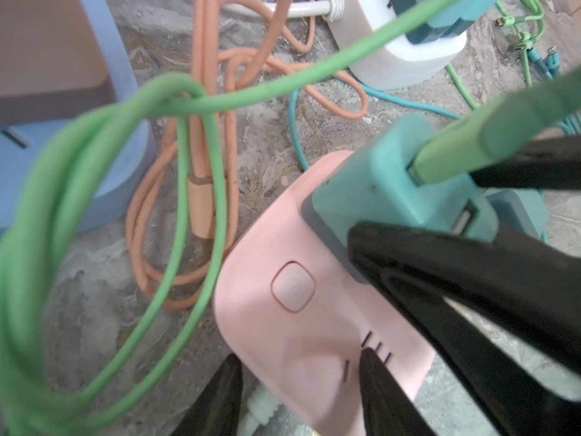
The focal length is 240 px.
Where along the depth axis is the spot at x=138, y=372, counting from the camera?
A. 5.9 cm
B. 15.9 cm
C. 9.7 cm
C.
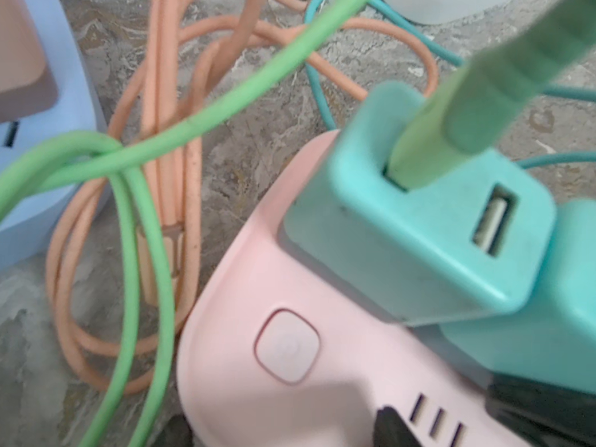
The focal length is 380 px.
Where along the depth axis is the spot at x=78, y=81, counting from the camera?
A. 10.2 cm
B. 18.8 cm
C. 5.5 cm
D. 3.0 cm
A.
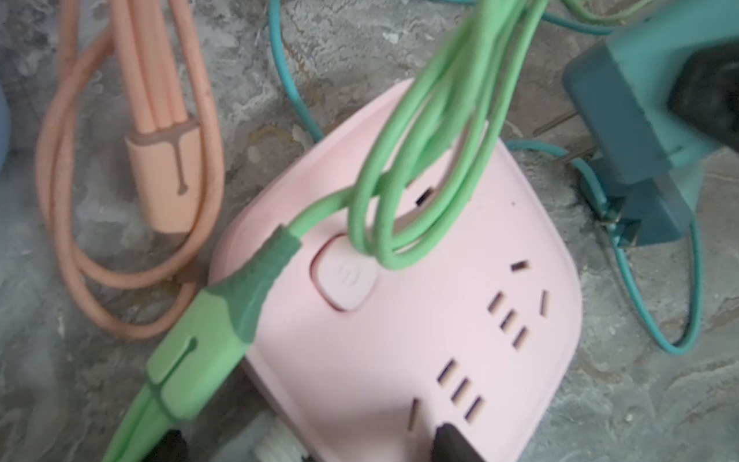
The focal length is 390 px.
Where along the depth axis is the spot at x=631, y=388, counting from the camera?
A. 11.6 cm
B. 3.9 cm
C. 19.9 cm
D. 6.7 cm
C.
